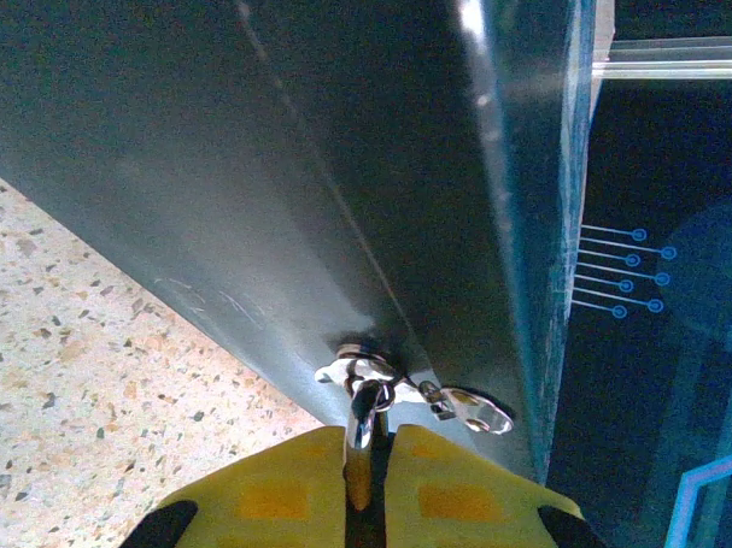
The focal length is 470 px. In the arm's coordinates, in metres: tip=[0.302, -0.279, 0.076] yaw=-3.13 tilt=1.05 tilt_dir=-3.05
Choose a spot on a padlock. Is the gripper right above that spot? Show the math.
Padlock: at (359, 445)
Spot straight below the gripper: (155, 362)
Offset right in the image ≈ -0.012 m, ignoring height (the point only appears right of the landing spot because of the viewpoint)
Offset up in the image ≈ 0.014 m, ignoring height (the point only appears below the landing spot because of the viewpoint)
Image right, in the arm's axes = (cos(yaw), sin(yaw)) = (cos(-3.13), sin(-3.13)) = (-1.000, -0.012)
Image up, in the arm's axes = (-sin(yaw), cos(yaw)) = (0.012, -1.000)
Move = offset right · image right + offset up · image up = -0.012 · (-1.000, -0.012) + 0.014 · (0.012, -1.000) = (0.012, -0.014) m
Target = tip + move = (0.302, -0.279) + (0.012, -0.014) = (0.314, -0.293) m
Distance to move = √(0.012² + (-0.014)²) = 0.018 m
Lined up (within 0.02 m)? 0.018 < 0.02, so yes
